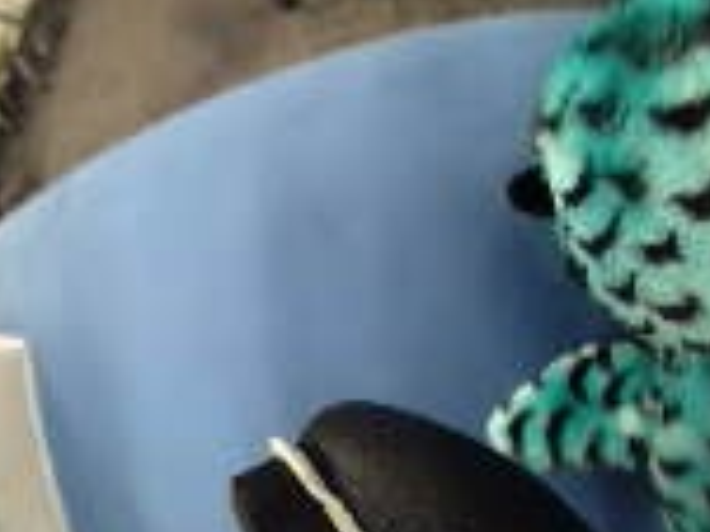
I'm checking: point (105, 482) further than 10 centimetres from the camera? Reply YES or NO. YES
Point (54, 501) is how far from the camera? Roughly is fine. about 22 centimetres
What's the range from the camera to point (491, 25)? Roughly is fine. about 11 centimetres
Which is closer: point (199, 68), point (439, 54)? point (439, 54)
300 centimetres — is point (143, 68) closer than that to the camera? Reply YES or NO. YES
If I'm looking through this camera, how far away is point (213, 520)? Roughly is fine. about 15 centimetres
